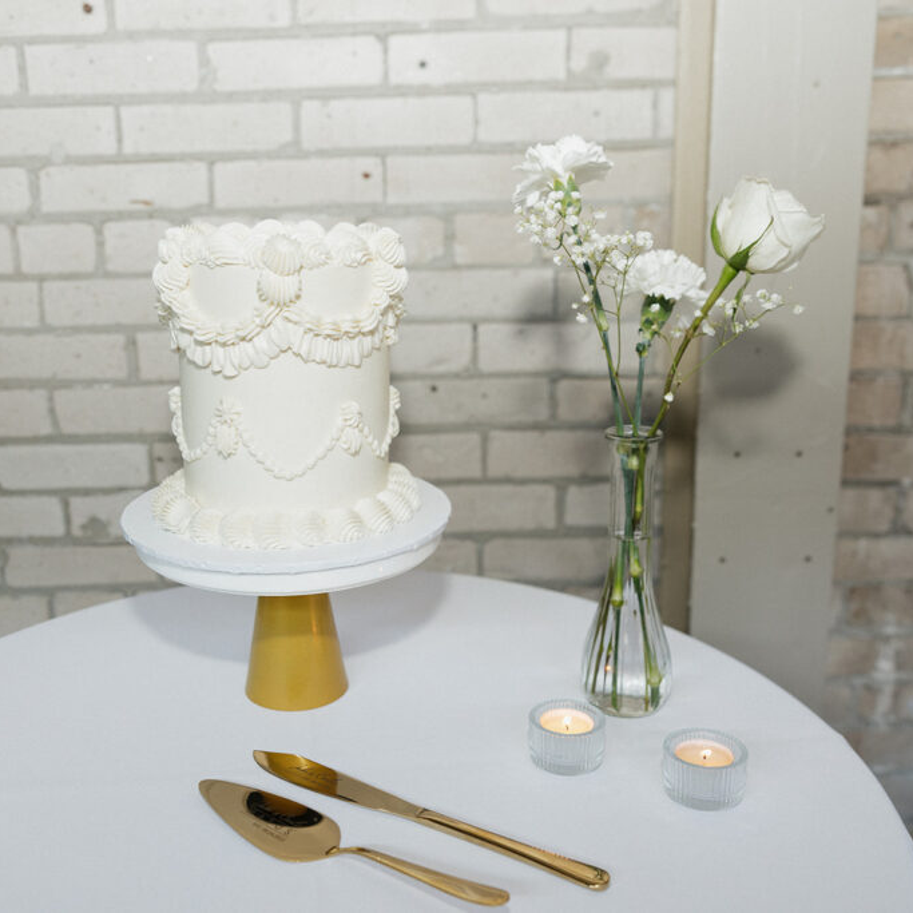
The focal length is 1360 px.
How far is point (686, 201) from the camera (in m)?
1.332
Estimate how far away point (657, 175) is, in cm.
133.4
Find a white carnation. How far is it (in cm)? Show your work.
Pixel: (559, 166)
Edge pixels: (512, 194), (603, 151)
Span in the image = sqrt((603 - 512)**2 + (194 - 151)**2) = 101 px
Physical span ~ 7.1 cm
Distance = focal length * physical span / span in the image = 1360 * 7.1 / 101 = 95.6 cm
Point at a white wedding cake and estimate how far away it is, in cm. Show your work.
Pixel: (284, 382)
Edge pixels: (278, 223), (286, 547)
Span in the image = sqrt((286 - 278)**2 + (547 - 223)**2) = 324 px
Physical span ~ 22.7 cm
Distance = focal length * physical span / span in the image = 1360 * 22.7 / 324 = 95.3 cm
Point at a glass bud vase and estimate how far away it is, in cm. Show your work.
Pixel: (630, 592)
Edge pixels: (624, 714), (630, 429)
Span in the image = sqrt((630 - 624)**2 + (714 - 429)**2) = 285 px
Physical span ~ 20.7 cm
Distance = focal length * physical span / span in the image = 1360 * 20.7 / 285 = 98.8 cm
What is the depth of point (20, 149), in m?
1.334
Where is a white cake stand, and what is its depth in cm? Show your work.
Pixel: (289, 591)
Edge pixels: (153, 570), (435, 551)
Span in the image = sqrt((435 - 153)**2 + (570 - 551)**2) = 283 px
Physical span ~ 20.2 cm
Distance = focal length * physical span / span in the image = 1360 * 20.2 / 283 = 97.1 cm
